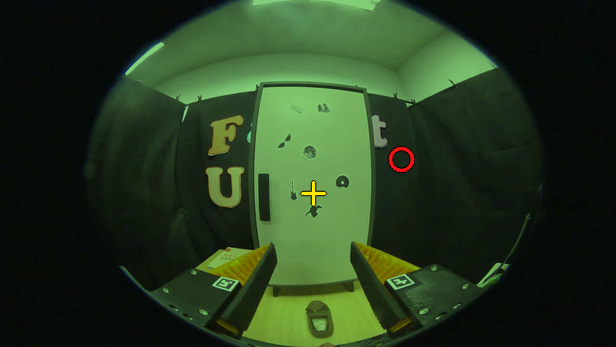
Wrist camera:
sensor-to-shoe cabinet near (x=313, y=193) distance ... 41.9 centimeters
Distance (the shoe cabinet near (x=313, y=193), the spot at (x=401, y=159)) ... 82.7 centimeters
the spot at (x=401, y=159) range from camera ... 94.8 centimeters
